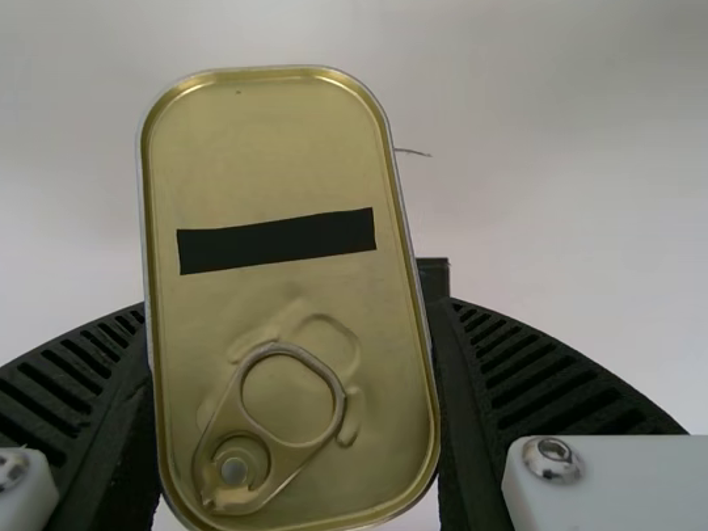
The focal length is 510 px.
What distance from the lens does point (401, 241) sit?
110 millimetres

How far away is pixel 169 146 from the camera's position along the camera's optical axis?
4.16 inches

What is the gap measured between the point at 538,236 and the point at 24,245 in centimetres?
26.1

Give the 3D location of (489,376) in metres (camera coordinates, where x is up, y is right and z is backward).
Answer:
(-0.021, 0.025, -0.095)

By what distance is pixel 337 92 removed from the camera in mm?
114

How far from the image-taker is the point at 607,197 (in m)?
0.298

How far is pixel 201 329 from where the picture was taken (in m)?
0.101

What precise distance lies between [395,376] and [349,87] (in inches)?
2.52

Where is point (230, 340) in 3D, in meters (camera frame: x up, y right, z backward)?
(-0.015, -0.025, -0.101)

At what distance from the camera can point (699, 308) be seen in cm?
31.4

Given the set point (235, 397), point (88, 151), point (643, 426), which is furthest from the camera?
point (88, 151)

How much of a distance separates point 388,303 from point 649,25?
0.293 m

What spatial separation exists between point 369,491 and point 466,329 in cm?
3.9

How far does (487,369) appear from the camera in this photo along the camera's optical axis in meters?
0.099

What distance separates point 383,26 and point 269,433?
23.0 centimetres

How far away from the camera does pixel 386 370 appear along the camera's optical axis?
10.5cm

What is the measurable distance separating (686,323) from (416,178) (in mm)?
191

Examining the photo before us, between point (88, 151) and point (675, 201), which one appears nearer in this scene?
point (88, 151)

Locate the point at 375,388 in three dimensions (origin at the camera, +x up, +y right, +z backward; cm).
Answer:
(-2.5, 0.4, -10.5)

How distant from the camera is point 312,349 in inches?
4.08

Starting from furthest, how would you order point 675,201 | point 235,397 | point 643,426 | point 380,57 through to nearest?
point 675,201, point 380,57, point 235,397, point 643,426

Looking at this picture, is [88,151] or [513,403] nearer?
[513,403]

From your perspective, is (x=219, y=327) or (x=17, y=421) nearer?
(x=17, y=421)
